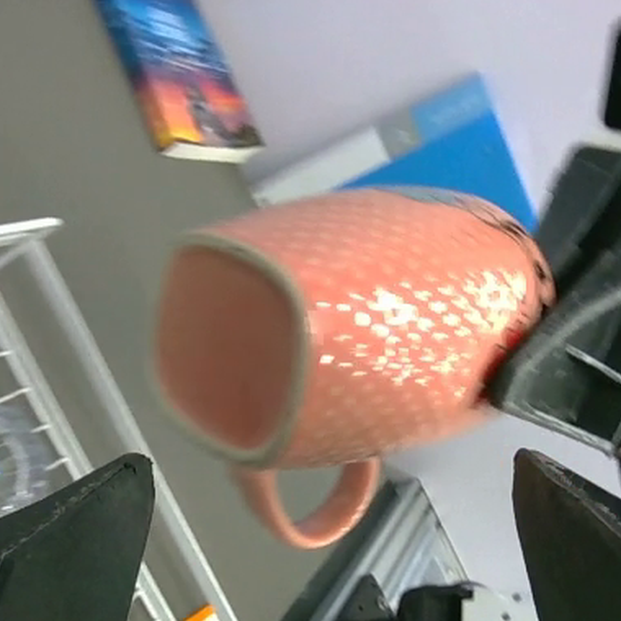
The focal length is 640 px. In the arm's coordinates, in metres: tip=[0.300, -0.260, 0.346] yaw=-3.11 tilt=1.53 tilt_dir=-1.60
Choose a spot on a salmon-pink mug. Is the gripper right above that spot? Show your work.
Salmon-pink mug: pixel (337, 326)
Going straight down, the gripper lands at: (329, 465)
Gap right in the image: about -0.024 m
Gap up in the image: about 0.015 m
Image right, in the arm's axes = (cos(yaw), sin(yaw)) = (cos(-3.11), sin(-3.11)) = (-1.000, -0.032)
Image up, in the arm's axes = (-sin(yaw), cos(yaw)) = (0.032, -1.000)
Move = gap right * image right + gap up * image up = -0.024 * (-1.000, -0.032) + 0.015 * (0.032, -1.000) = (0.024, -0.014) m
New position = tip + move = (0.300, -0.260) + (0.024, -0.014) = (0.324, -0.274) m
Length of the move = sqrt(0.024^2 + (-0.014)^2) = 0.028 m
Lined up (within 0.02 m)? 0.028 >= 0.02, so no
